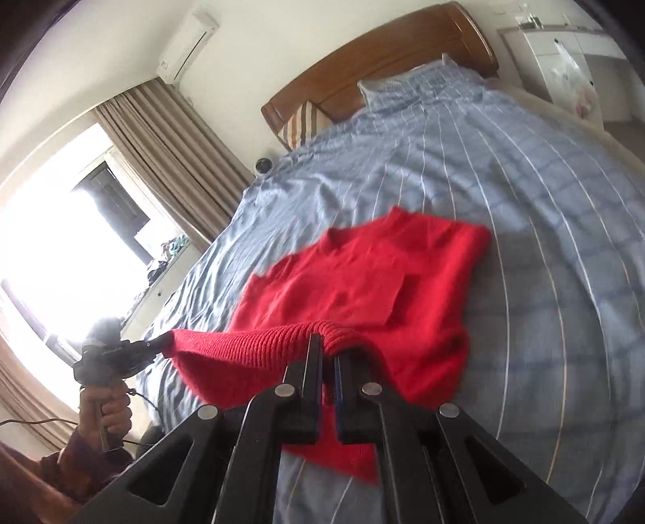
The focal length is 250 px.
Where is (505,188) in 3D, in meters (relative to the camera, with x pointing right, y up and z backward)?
(0.241, 0.120, -0.254)

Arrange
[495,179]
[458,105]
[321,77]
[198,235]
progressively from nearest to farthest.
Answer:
[495,179] → [458,105] → [321,77] → [198,235]

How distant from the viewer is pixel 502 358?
0.147m

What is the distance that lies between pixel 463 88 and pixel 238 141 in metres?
2.179

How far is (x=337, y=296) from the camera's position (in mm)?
296

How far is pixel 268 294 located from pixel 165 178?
6.875ft

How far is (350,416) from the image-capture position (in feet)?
0.221

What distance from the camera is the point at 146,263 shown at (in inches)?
92.46

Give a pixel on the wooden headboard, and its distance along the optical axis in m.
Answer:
(375, 69), 1.158 m

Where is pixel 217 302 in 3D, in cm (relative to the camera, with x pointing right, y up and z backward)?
(-27.4, -6.4, -58.1)

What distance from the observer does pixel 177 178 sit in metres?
1.845

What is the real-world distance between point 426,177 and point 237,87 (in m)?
2.202

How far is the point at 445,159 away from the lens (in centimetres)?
39.6

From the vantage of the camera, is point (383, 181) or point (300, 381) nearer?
point (300, 381)

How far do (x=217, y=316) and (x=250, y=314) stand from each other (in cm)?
16.6

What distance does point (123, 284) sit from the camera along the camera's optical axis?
6.825 ft

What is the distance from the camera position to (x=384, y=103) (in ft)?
3.582

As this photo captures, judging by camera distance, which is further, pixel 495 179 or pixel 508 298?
pixel 495 179
